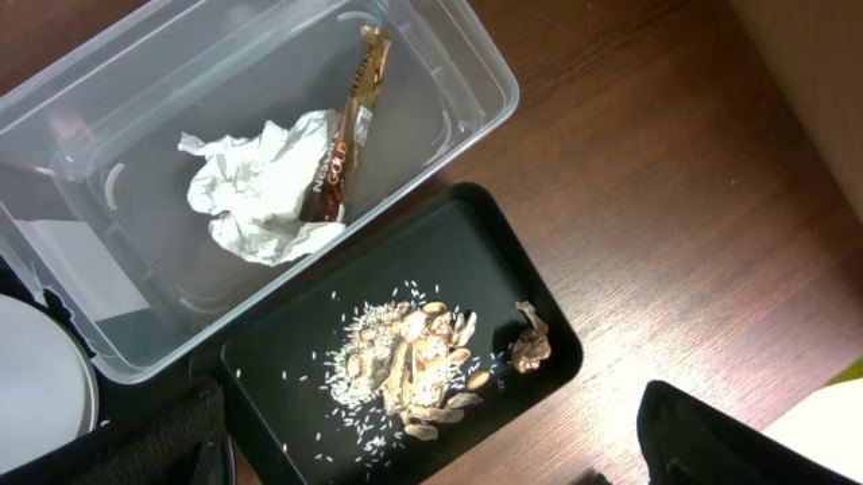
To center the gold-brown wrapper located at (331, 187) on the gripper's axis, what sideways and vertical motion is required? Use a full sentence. To line the gripper up with the gold-brown wrapper located at (331, 187) in its own frame, it should move 7.5 centimeters left and 3.0 centimeters down.
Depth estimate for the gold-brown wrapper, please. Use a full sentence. The gold-brown wrapper lies at roughly 33.2 centimeters from the camera.
